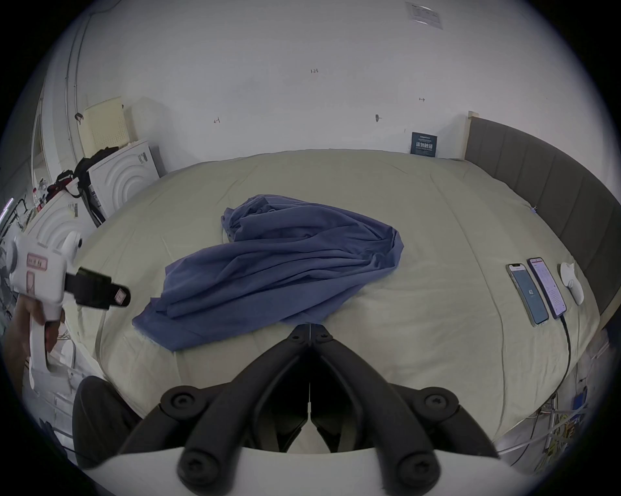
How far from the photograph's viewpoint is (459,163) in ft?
2.37

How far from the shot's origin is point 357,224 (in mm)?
272

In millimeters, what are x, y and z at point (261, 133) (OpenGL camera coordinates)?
(-302, 704, -973)

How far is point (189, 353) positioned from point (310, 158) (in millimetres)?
772

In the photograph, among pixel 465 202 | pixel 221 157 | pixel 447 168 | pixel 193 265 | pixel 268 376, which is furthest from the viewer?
pixel 221 157

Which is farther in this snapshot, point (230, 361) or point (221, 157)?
point (221, 157)

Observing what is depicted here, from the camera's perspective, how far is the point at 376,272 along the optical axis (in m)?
0.24

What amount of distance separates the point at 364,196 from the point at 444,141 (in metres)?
0.98

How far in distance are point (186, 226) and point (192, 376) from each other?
363mm

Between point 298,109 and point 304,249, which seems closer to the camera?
point 304,249

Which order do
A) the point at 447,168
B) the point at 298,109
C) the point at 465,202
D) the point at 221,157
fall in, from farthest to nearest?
the point at 221,157, the point at 298,109, the point at 447,168, the point at 465,202

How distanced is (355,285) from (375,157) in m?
0.70

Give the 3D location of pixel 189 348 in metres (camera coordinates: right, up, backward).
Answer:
(-0.161, -0.133, -0.187)

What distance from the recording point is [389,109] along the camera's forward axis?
0.79m

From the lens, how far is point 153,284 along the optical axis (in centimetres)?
26.3

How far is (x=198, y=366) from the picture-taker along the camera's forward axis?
6.68 inches

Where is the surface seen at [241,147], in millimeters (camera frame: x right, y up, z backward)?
(-449, 654, -1038)

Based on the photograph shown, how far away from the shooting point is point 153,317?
19.2cm

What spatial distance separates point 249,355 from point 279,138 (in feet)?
3.72

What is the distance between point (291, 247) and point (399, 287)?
0.536 ft

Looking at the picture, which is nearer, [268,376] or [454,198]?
[268,376]

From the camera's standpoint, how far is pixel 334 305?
0.22 m

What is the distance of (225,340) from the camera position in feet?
0.65
